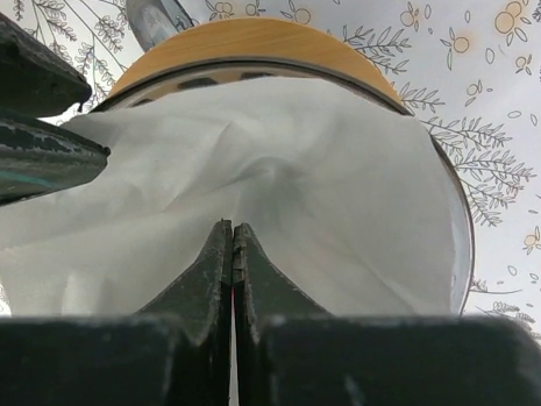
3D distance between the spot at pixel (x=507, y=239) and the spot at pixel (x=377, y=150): 200 mm
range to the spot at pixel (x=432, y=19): 243 mm
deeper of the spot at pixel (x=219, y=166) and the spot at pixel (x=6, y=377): the spot at pixel (x=219, y=166)
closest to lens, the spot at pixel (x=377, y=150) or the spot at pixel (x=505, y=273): the spot at pixel (x=377, y=150)
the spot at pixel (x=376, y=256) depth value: 150 mm
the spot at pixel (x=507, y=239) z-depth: 302 mm
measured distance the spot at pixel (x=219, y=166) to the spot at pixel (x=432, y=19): 172 mm
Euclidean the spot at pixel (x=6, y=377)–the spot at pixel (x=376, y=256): 130 mm
